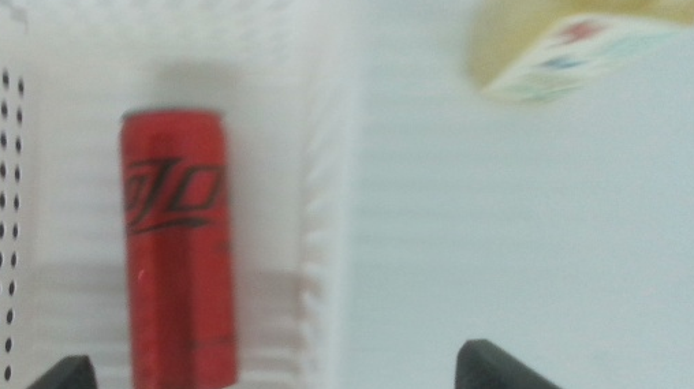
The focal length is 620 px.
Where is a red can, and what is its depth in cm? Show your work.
Pixel: (179, 250)
Opposite edges: (128, 255), (230, 250)
Apparent span = √((230 - 128)² + (255 - 250)²) = 102 px
True span ≈ 4.7 cm
Depth = focal length · true span / apparent span = 620 · 4.7 / 102 = 28.6 cm
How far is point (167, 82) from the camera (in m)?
0.331
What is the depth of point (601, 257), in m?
0.342
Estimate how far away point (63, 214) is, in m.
0.337
